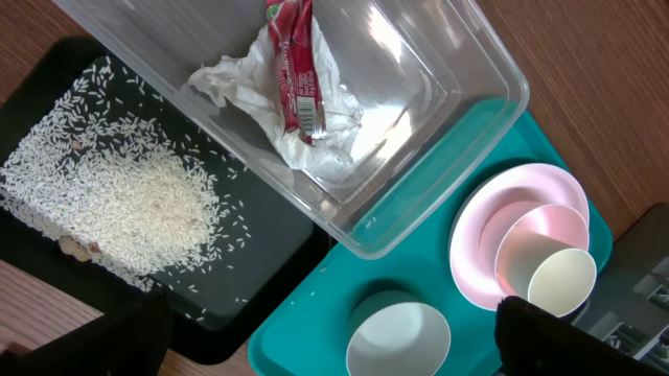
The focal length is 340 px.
Q1. Should the end effector go left or right so it's aligned with the black tray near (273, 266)?
A1. left

Q2. How far off is the red wrapper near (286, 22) from the hand's fingertips? Round it.
A2. about 9 inches

Q3. Along the approach direction, how far is the black tray past the fingertips? Round it.
A3. about 9 inches

